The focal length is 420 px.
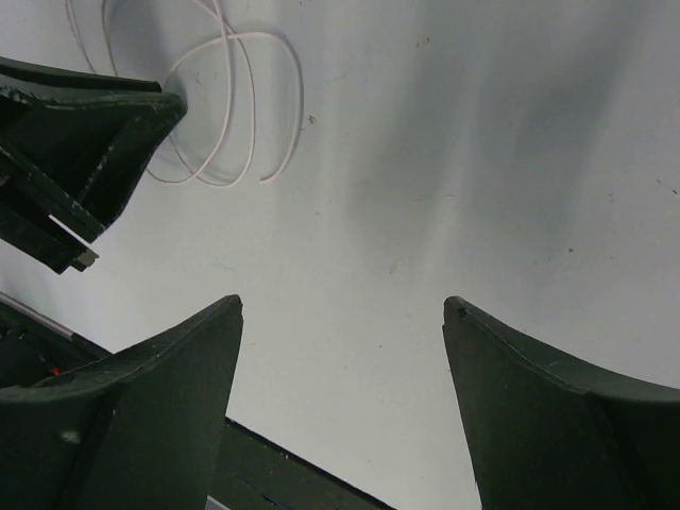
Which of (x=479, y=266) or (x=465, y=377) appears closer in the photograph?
(x=465, y=377)

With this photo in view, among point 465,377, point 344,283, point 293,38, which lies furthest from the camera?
point 344,283

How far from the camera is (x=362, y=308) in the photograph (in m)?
0.227

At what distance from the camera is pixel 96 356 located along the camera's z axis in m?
0.401

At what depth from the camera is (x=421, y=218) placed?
0.190 meters

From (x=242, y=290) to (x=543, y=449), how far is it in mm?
217

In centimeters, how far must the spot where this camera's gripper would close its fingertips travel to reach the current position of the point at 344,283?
7.7

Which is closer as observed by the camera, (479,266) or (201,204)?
(479,266)

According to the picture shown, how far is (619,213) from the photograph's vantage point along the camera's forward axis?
6.01 inches

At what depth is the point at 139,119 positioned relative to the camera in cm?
20.1

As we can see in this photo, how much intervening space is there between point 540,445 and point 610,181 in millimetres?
114

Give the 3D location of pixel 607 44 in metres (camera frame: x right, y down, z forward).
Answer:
(0.086, -0.070, 0.135)

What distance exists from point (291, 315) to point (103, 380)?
179 mm

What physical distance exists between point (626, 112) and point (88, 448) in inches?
6.86

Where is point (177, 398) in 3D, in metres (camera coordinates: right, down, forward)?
(-0.038, 0.032, 0.094)

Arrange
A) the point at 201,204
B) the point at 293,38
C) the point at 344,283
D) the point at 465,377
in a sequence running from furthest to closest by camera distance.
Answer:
the point at 201,204 → the point at 344,283 → the point at 293,38 → the point at 465,377

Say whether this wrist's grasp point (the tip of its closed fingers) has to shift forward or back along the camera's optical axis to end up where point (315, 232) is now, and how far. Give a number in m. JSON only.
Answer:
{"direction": "forward", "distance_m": 0.072}

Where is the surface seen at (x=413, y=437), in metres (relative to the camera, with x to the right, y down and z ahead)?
(0.042, 0.108, 0.249)

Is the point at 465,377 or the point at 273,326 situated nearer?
the point at 465,377

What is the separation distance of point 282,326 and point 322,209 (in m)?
0.089

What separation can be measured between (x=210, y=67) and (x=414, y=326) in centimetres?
16.9

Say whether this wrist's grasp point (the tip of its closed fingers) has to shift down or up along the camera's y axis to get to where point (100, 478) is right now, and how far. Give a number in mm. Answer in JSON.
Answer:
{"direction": "down", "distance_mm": 19}

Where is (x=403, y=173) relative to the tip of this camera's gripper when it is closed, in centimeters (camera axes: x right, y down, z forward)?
(2.7, -5.4, 3.6)

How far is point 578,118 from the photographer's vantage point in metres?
0.147

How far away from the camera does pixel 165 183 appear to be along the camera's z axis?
259mm

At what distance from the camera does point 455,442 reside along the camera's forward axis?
23.6cm

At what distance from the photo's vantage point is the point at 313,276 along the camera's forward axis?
0.768 ft
